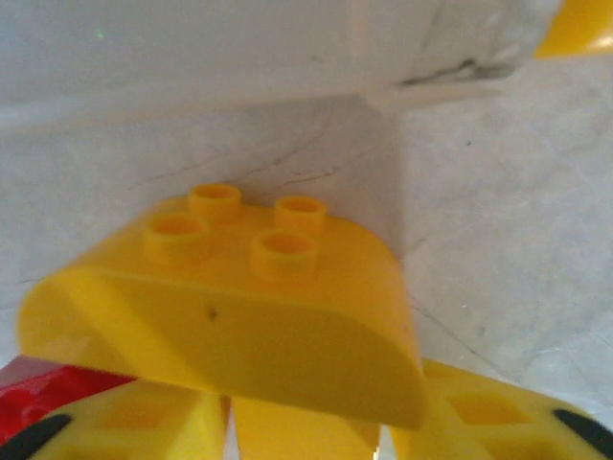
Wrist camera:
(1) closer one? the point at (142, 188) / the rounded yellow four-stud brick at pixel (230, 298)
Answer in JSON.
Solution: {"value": "rounded yellow four-stud brick at pixel (230, 298)"}
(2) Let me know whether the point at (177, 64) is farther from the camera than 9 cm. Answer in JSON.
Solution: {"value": false}
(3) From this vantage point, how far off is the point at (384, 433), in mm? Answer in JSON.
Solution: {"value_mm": 94}
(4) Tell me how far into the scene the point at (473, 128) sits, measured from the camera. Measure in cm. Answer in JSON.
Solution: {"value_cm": 6.5}
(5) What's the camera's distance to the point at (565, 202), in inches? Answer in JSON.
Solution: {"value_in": 2.7}
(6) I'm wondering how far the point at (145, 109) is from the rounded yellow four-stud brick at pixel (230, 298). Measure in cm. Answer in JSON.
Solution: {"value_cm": 4.4}
